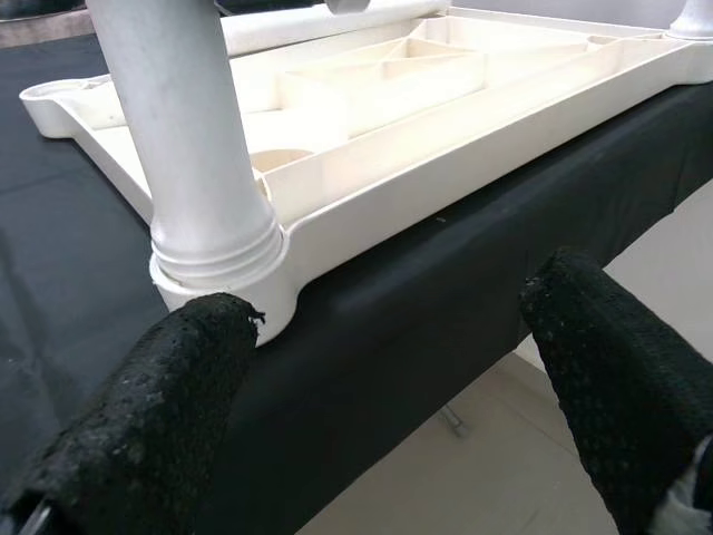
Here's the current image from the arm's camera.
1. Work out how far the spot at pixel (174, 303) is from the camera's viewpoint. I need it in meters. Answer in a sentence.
In camera coordinates, the spot at pixel (174, 303) has a depth of 0.168 meters.
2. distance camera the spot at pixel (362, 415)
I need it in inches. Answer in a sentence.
The camera sees the spot at pixel (362, 415) at a depth of 8.7 inches.
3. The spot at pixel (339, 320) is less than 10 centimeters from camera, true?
nope
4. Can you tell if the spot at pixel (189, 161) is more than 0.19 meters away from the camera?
nope
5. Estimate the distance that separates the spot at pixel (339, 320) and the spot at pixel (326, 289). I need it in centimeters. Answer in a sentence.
The segment joining the spot at pixel (339, 320) and the spot at pixel (326, 289) has a length of 1.9 centimeters.
